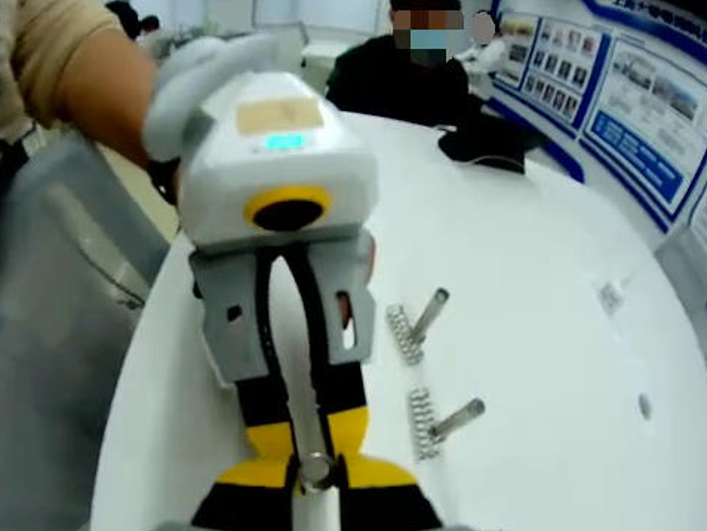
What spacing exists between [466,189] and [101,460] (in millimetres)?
569

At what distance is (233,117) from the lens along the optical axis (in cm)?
8.0

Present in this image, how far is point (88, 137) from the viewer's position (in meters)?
0.18

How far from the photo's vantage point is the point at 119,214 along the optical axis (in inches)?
8.87

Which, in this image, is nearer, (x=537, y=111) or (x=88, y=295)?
(x=88, y=295)

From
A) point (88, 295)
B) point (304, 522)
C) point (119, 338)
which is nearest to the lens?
point (304, 522)

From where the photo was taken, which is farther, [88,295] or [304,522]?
[88,295]

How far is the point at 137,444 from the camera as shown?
14.7 cm

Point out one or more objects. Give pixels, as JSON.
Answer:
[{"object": "person", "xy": [433, 54]}]

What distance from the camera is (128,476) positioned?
0.13 m

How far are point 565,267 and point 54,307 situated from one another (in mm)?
607

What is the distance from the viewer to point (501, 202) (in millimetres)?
488

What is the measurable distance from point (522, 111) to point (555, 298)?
11.086ft

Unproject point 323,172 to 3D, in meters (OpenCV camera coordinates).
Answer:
(-0.008, -0.026, 0.086)

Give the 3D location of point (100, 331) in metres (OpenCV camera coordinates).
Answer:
(-0.237, 0.055, 0.218)

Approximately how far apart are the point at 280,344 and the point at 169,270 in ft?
0.44

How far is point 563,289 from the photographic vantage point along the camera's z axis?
35.9 centimetres

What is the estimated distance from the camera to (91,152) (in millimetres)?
187
